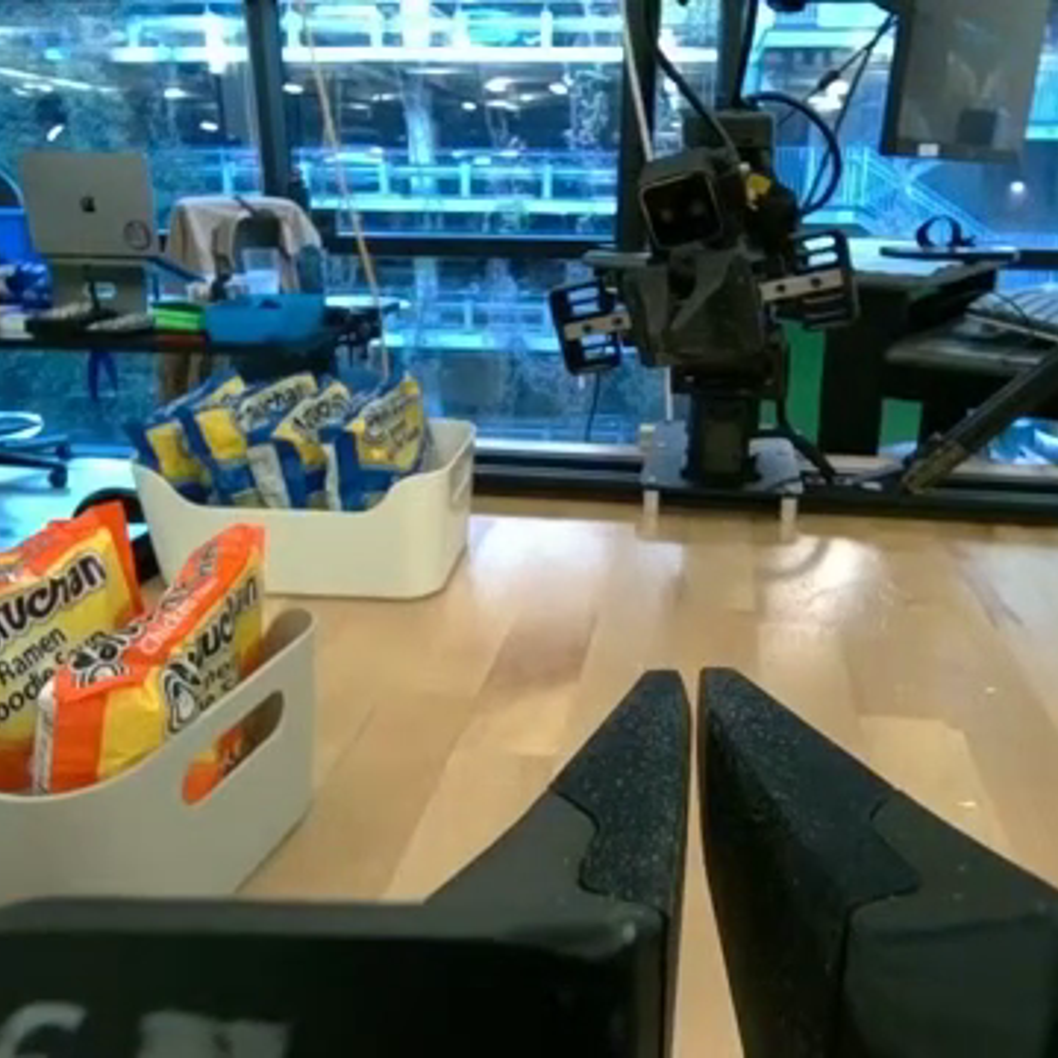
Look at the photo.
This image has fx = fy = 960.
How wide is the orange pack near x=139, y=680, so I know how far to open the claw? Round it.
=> 0.03m.
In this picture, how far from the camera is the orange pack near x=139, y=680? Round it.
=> 0.28m.
